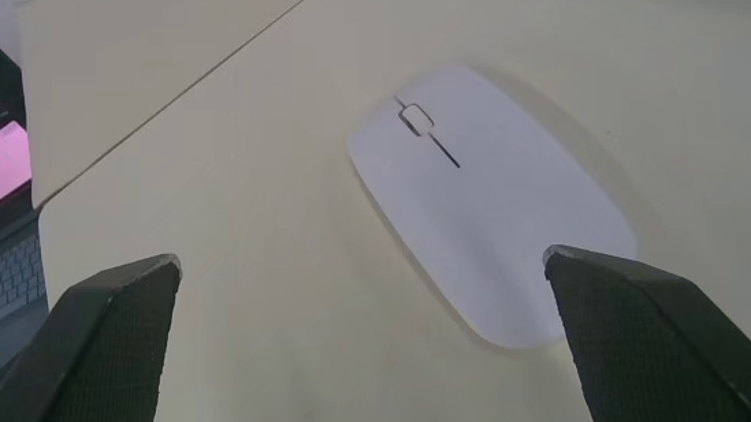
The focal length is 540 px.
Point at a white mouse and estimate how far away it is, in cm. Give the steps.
Pixel: (473, 185)
Edge pixels: (421, 264), (558, 144)
Apparent span = sqrt((558 - 421)**2 + (264 - 144)**2) = 182 px
Real span ~ 5.7 cm
Depth = focal length * real span / apparent span = 540 * 5.7 / 182 = 16.9 cm
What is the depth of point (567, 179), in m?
0.162
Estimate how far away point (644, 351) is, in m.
0.071
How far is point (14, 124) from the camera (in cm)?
61.7
